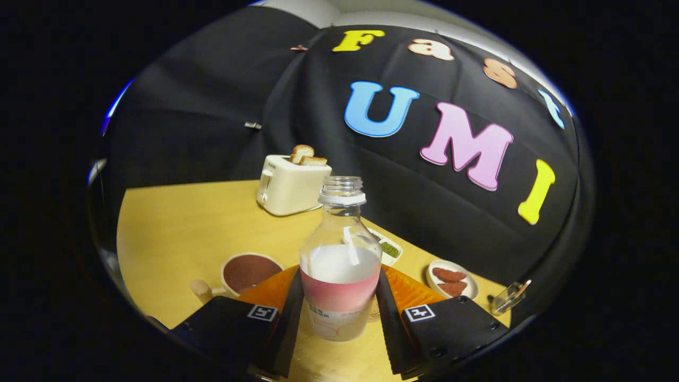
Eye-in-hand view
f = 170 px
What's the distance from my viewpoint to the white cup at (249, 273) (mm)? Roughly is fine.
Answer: 170
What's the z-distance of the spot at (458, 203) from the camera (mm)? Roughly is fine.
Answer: 572
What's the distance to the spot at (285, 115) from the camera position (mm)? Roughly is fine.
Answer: 932
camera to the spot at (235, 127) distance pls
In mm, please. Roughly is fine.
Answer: 820
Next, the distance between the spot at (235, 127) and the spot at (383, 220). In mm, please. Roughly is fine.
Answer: 1021
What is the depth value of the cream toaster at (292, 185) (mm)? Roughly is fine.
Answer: 450
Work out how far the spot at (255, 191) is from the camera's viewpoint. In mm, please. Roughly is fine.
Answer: 615
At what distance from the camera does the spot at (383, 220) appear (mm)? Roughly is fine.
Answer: 731
